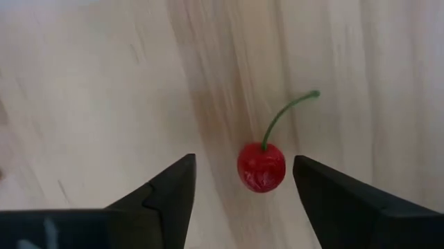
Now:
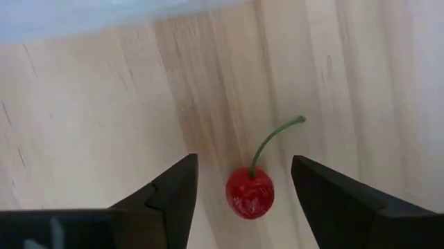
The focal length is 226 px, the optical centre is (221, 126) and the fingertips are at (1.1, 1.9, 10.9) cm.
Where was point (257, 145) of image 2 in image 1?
[268, 120]
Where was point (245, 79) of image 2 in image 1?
[258, 49]
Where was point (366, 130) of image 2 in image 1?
[382, 106]
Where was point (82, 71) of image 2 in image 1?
[93, 43]
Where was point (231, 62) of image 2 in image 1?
[244, 31]
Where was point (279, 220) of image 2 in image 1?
[291, 192]
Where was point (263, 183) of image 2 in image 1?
[274, 157]
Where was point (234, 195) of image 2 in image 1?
[245, 169]
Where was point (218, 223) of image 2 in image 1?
[229, 196]
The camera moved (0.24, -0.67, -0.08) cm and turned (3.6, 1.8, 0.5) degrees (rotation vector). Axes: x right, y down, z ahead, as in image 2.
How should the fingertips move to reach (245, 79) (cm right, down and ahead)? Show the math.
In image 1: (258, 49)
Lens distortion: small
Without the rotation = (258, 49) rotated by (-3.6, -1.8, -0.5) degrees = (250, 65)
Parallax in y = 65 − 79 = -14 px
Pixels from centre = 65 − 126 = -61 px
Depth = (focal length × move down − pixels from centre × move ahead) ÷ parallax = (226 × (-0.67) − (-61) × (-0.08)) ÷ (-14) = (-151.42 − 4.88) ÷ (-14) = -156.3 ÷ (-14) = 11.2 cm
Right of the camera = (x − centre x) × depth ÷ focal length = (245 − 221) × 11.2 ÷ 226 = 1.2 cm
Down from the camera = (y − centre y) × depth ÷ focal length = (79 − 126) × 11.2 ÷ 226 = -2.3 cm
Offset = (right, down, depth) − fingertips = (1.2, -2.3, 11.2) − (1.1, 1.9, 10.9) = (0.1, -4.2, 0.3) cm
Between the fingers? no
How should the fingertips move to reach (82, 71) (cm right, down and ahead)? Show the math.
In image 1: (93, 43)
Lens distortion: small, but there's too little parallax to triangulate reliably
Estimated depth ≈ 11.8 cm
Right of the camera = (x − centre x) × depth ÷ focal length = (82 − 221) × 11.8 ÷ 226 = -7.3 cm
Down from the camera = (y − centre y) × depth ÷ focal length = (71 − 126) × 11.8 ÷ 226 = -2.9 cm
Offset = (right, down, depth) − fingertips = (-7.3, -2.9, 11.8) − (1.1, 1.9, 10.9) = (-8.4, -4.8, 0.9) cm
Between the fingers? no
